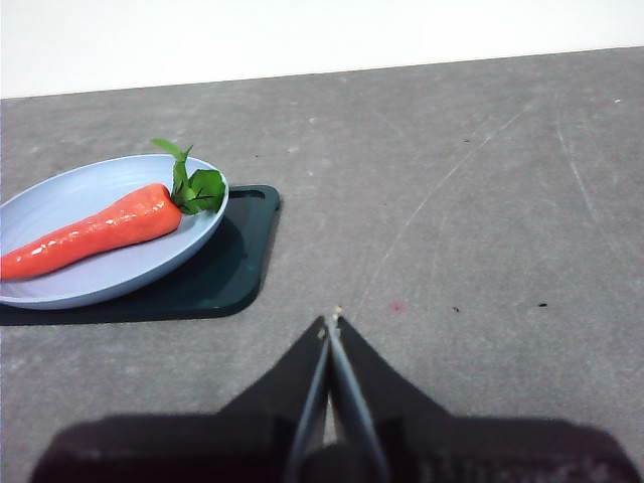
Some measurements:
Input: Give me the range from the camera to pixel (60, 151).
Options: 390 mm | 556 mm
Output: 556 mm
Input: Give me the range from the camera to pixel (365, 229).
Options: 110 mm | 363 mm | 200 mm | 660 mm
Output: 363 mm
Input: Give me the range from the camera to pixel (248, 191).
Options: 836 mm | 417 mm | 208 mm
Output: 417 mm
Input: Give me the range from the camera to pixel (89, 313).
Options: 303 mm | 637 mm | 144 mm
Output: 303 mm
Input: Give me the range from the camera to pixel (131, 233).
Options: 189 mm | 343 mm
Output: 343 mm
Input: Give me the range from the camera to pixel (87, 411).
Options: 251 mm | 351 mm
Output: 251 mm
